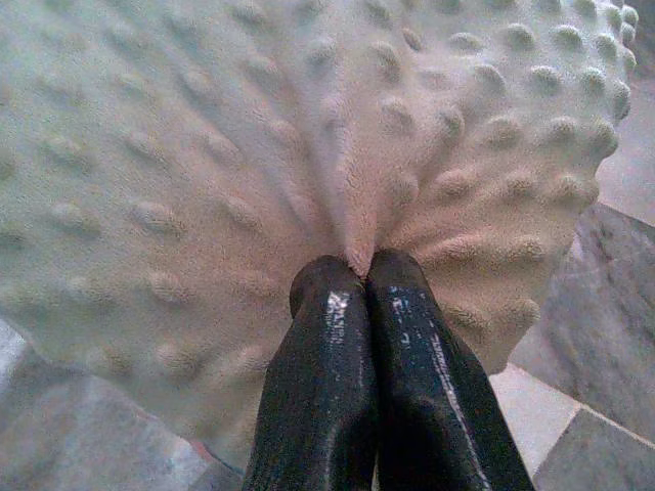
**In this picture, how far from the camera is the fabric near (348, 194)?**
It's about 9.9 centimetres away.

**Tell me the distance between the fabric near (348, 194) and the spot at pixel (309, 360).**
About 4.8 centimetres apart.

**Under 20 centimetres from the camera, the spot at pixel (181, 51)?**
Yes.

